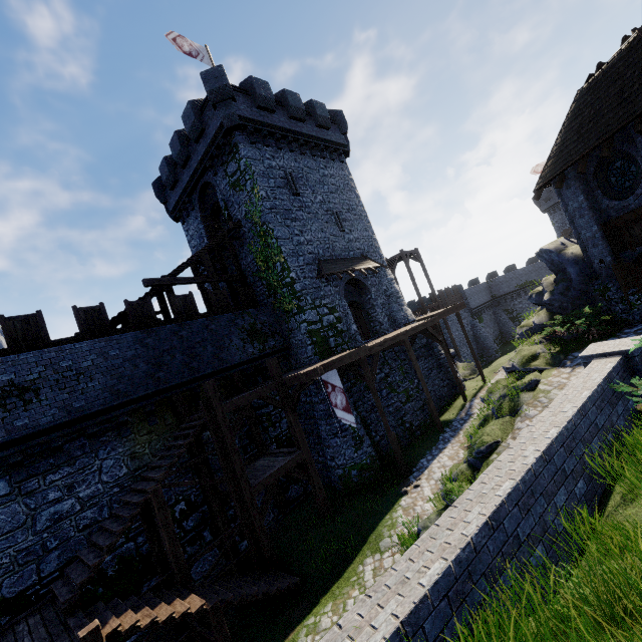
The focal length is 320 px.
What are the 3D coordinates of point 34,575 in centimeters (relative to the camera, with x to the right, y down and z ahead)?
(-854, 758, 957)

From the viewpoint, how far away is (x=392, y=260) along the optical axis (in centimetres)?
3128

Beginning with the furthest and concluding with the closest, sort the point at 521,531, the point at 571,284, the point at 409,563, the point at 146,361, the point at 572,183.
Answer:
the point at 571,284 → the point at 572,183 → the point at 146,361 → the point at 521,531 → the point at 409,563

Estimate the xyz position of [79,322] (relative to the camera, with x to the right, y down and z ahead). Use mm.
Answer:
(-9535, 59, 12688)

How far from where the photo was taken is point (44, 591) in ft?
31.5

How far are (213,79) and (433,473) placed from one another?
22521mm

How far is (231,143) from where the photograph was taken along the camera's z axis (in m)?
18.5

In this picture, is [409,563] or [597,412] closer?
[409,563]

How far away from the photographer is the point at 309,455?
1350cm

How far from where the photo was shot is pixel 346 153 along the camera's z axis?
2484 cm

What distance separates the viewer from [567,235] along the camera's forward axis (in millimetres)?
45875

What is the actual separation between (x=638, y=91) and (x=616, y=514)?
14753mm

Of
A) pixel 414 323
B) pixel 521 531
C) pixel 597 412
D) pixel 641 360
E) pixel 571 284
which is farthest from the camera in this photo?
pixel 414 323

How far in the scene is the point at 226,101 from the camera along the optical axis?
1769 centimetres

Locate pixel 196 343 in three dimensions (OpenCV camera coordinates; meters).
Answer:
(-5.76, 1.04, 14.81)

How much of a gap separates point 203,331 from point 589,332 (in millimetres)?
18131

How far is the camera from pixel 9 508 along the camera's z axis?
31.6 feet

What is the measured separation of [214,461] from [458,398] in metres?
15.4

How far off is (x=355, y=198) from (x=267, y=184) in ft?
26.5

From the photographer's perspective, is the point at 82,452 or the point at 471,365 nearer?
the point at 82,452

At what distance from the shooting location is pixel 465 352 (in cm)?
3597

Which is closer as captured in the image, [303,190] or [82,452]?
[82,452]

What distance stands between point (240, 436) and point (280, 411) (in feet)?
8.93
